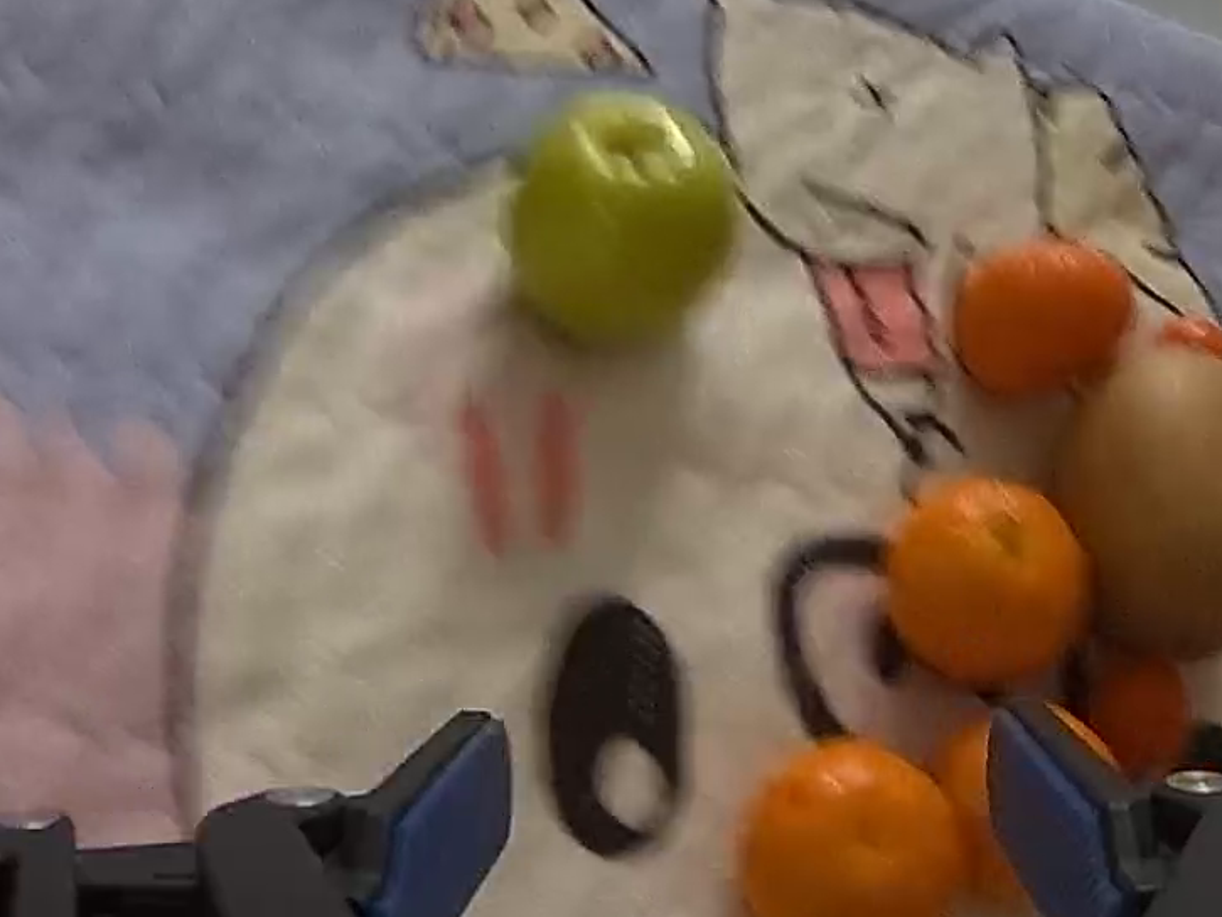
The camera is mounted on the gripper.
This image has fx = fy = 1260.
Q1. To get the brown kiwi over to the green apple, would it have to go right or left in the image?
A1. left

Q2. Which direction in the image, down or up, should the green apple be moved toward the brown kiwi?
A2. down

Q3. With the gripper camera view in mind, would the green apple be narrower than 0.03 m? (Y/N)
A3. N

